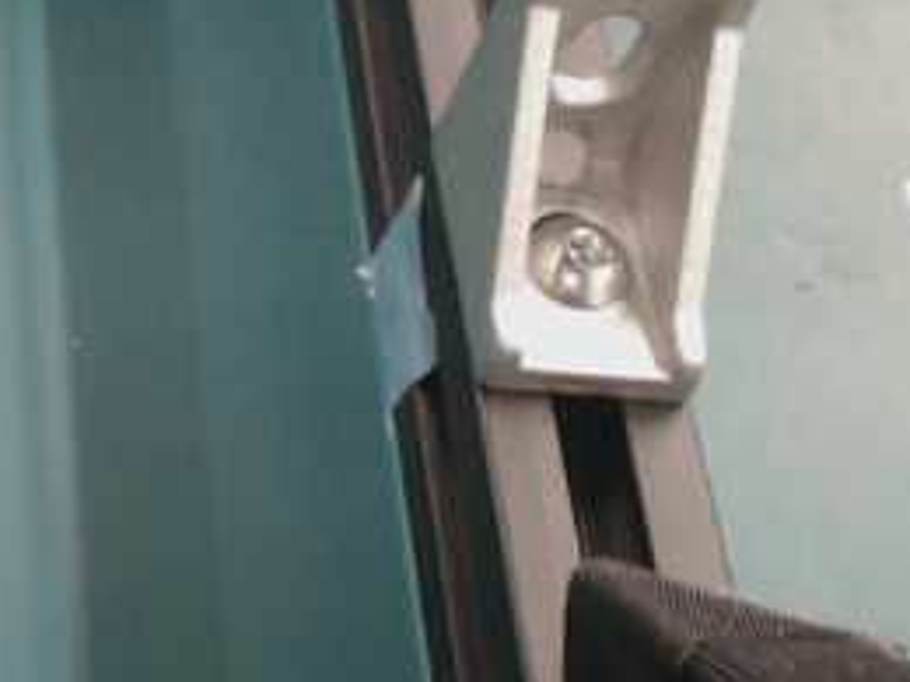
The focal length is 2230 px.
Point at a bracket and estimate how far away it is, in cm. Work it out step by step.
Position in the image: (600, 159)
Edge pixels: (434, 134), (721, 177)
Apparent size = √((721 - 434)² + (177 - 134)²) = 290 px
Physical size ≈ 2.5 cm
Depth = focal length × physical size / apparent size = 2230 × 2.5 / 290 = 19.2 cm
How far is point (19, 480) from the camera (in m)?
0.21
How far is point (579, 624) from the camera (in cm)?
16.1
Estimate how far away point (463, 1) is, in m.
0.21
